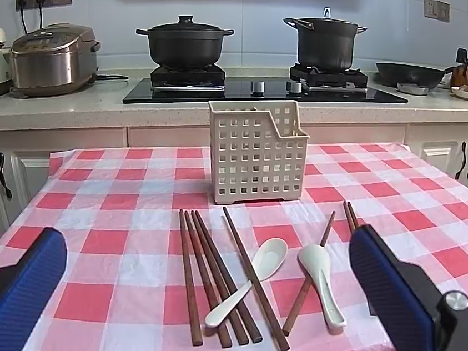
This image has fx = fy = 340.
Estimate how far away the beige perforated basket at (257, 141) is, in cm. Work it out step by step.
Real size ≈ 14.5 cm
Edge pixels: (211, 153), (306, 150)
Size in the image = sqrt((306 - 211)^2 + (153 - 150)^2) = 95 px
Distance = focal length * real size / size in the image = 340 * 14.5 / 95 = 51.9 cm
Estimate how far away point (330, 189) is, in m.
0.572
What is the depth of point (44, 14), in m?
1.229
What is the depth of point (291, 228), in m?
0.454
